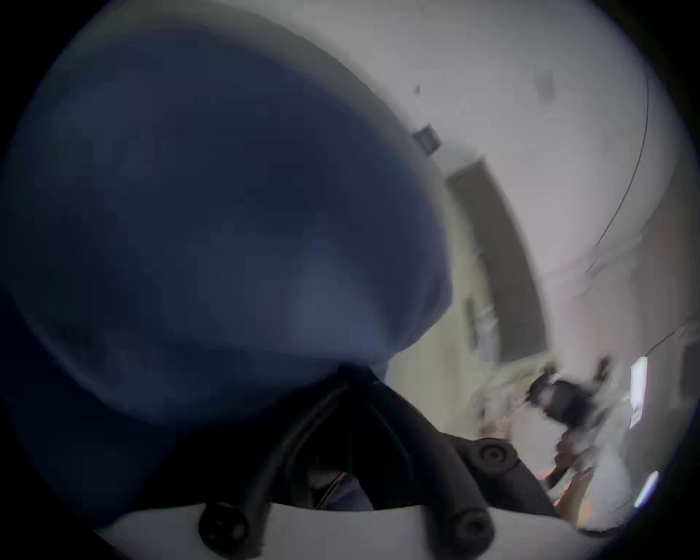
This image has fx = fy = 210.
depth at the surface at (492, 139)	90.1 centimeters
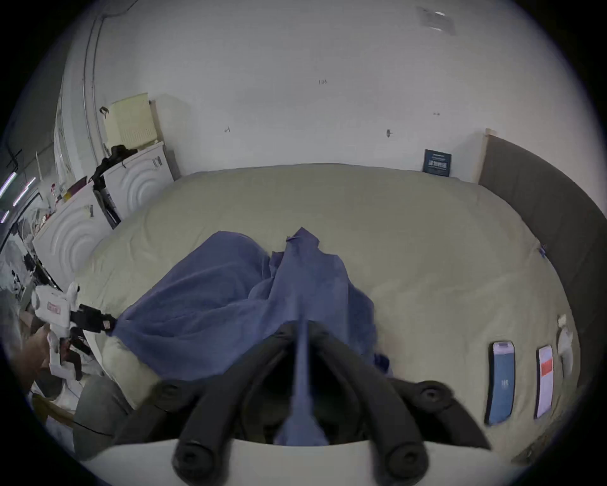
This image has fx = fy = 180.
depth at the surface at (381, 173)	77.4 centimeters
